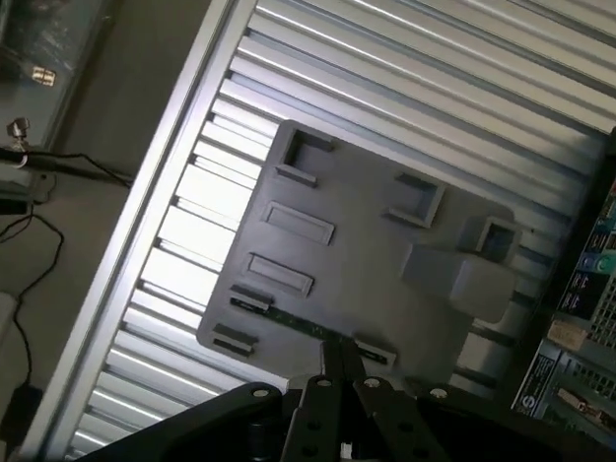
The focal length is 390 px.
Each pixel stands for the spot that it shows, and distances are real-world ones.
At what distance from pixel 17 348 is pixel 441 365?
4.441 ft

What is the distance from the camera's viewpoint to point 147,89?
1153 mm

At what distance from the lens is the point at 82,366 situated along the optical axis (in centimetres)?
34.3

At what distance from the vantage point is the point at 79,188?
1.185 metres

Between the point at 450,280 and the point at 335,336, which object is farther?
the point at 335,336

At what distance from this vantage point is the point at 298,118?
338 mm

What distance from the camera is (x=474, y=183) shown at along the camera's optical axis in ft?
1.107

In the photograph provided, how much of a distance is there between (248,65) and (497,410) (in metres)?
0.326

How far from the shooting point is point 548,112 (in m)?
0.337

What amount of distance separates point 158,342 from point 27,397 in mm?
1180

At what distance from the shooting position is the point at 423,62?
33.9 centimetres

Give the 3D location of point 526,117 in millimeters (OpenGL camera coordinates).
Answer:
(192, 99, -337)

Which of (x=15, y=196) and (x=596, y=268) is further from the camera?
(x=15, y=196)

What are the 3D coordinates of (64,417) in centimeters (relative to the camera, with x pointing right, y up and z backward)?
(-21.5, -16.5, -33.8)

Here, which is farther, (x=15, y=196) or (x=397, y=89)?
(x=15, y=196)

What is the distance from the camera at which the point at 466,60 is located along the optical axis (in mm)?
339

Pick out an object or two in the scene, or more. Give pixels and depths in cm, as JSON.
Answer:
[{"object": "grey holder tray", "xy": [379, 241], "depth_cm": 32.9}]
